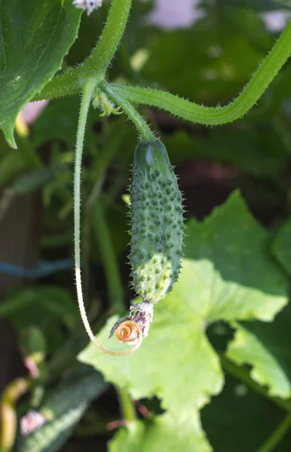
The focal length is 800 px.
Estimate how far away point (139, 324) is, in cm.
30.6
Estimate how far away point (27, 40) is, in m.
0.334
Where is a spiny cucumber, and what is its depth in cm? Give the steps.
Location: (155, 222)
Edge pixels: (154, 139), (155, 302)
Size in the image = √((155 − 154)² + (302 − 139)²) = 163 px
Physical size ≈ 6.5 cm
Depth = focal length × physical size / size in the image = 800 × 6.5 / 163 = 31.9 cm
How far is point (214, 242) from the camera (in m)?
0.477
